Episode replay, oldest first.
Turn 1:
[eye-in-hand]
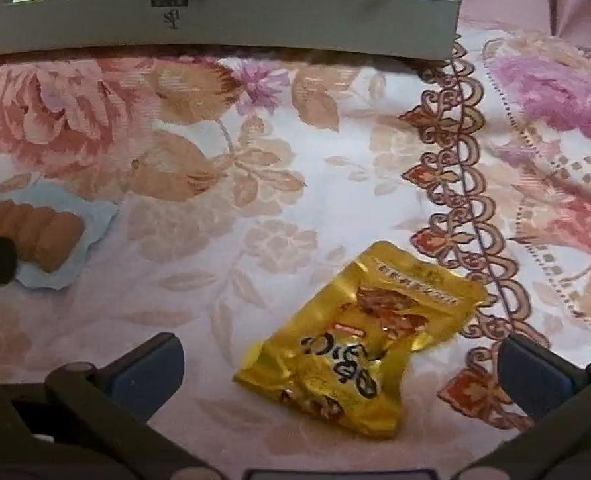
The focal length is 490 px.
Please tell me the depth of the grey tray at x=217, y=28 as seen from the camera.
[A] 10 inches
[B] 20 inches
[A]
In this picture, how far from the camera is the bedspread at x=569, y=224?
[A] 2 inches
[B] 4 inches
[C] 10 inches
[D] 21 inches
[C]
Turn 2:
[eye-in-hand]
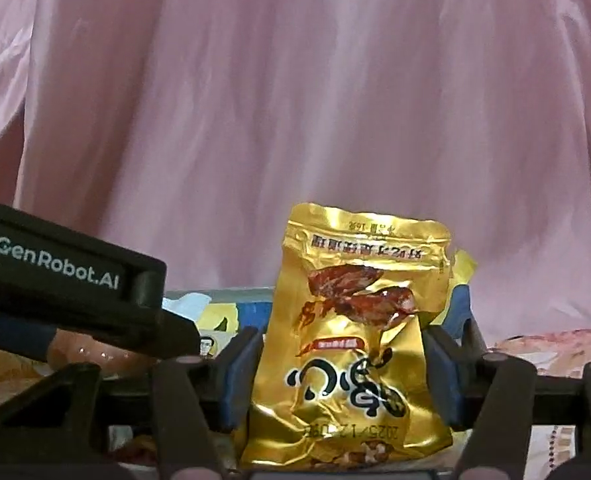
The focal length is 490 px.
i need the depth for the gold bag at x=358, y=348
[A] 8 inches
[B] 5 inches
[B]
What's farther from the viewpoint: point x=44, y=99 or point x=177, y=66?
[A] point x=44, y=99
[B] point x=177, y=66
[B]
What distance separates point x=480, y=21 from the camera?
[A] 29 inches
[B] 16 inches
[B]
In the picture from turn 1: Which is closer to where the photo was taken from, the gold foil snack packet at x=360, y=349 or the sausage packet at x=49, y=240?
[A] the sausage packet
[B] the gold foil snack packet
[B]
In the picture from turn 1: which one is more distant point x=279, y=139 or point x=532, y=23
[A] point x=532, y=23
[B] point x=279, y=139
[A]
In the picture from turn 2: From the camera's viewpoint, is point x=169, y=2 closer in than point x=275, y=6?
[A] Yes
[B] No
[B]
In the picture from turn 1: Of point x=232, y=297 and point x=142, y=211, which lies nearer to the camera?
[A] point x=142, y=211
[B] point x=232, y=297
[B]
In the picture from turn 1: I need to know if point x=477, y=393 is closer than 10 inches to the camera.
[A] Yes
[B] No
[A]
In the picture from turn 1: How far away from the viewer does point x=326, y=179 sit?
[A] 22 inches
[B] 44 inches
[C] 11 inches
[C]
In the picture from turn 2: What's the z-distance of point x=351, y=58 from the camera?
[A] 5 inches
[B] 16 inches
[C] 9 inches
[B]
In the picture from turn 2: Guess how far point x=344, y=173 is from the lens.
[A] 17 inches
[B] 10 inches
[A]
